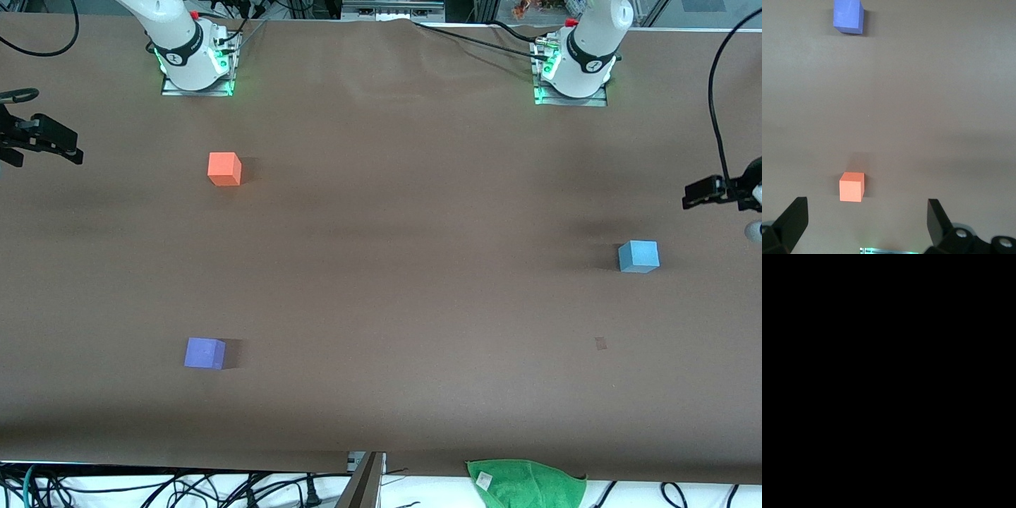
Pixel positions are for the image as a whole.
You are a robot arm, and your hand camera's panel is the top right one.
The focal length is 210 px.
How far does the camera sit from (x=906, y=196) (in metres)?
0.633

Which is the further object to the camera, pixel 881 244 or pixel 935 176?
pixel 881 244

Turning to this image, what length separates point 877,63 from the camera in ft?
1.802

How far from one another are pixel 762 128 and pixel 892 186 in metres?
0.428

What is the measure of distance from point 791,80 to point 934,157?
18.22 inches

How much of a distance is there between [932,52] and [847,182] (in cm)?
42.0

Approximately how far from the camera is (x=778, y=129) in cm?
59.5

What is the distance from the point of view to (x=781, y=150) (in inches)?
24.03

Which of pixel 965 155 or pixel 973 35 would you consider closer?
pixel 973 35

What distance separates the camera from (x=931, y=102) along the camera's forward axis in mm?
569

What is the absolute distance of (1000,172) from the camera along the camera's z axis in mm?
608

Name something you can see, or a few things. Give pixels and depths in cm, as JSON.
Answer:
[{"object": "orange block", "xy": [852, 186], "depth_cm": 56.7}]

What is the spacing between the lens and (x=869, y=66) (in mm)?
552

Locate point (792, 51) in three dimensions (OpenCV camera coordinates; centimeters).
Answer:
(-26.3, -20.5, 54.6)

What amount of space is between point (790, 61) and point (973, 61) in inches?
19.41

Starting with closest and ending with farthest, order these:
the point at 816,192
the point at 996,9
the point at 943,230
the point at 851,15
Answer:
the point at 943,230
the point at 851,15
the point at 996,9
the point at 816,192

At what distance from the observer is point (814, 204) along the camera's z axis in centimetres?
64.8

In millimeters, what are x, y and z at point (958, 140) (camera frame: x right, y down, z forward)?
(199, 39, 591)
